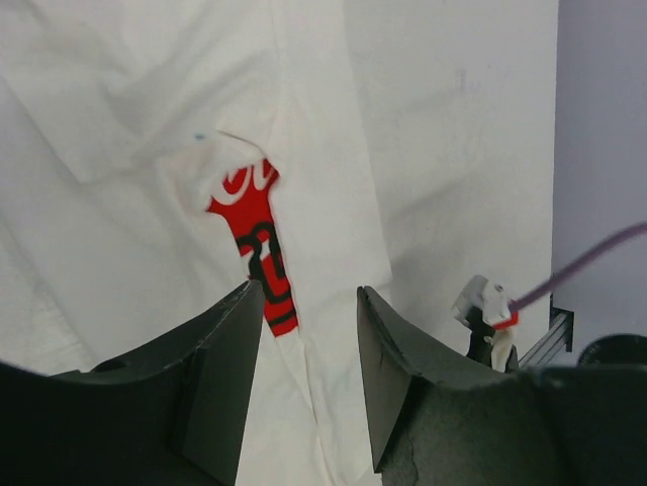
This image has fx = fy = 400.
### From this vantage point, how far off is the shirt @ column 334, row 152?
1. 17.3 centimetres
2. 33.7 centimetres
2

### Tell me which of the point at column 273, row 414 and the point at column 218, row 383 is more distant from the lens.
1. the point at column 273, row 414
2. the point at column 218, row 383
1

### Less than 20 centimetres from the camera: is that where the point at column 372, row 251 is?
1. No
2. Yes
1

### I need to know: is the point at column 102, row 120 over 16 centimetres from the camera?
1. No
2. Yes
2

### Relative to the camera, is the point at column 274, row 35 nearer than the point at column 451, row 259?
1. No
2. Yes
2

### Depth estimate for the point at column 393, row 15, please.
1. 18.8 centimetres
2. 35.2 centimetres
2

